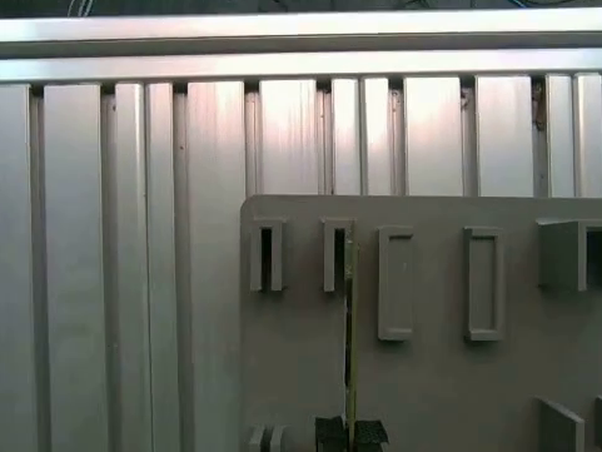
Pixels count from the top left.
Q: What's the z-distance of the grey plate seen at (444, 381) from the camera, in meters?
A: 0.259 meters
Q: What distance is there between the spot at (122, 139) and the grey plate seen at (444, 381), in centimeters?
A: 22.1 centimeters
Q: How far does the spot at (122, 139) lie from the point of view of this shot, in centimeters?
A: 28.0 centimeters
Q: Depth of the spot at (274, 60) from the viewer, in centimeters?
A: 27.9 centimeters
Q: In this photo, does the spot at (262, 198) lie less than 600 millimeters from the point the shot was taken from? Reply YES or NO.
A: YES
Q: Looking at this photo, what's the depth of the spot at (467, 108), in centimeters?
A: 27.9 centimeters
